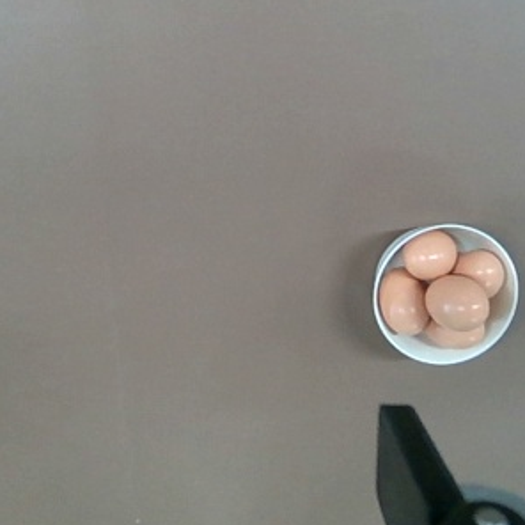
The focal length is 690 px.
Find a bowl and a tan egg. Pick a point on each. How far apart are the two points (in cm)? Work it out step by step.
Bowl: pixel (469, 238), depth ≈ 57.4 cm
Tan egg: pixel (398, 291), depth ≈ 56.0 cm
Offset in the image plane ≈ 7.6 cm
Depth offset = 57.4 - 56.0 = 1.4 cm
Distance = sqrt(offset in the image plane^2 + depth offset^2) = sqrt(7.6^2 + 1.4^2) = 7.7 cm
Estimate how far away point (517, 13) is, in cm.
57.0
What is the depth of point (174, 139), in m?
0.583
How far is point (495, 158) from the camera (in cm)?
58.8
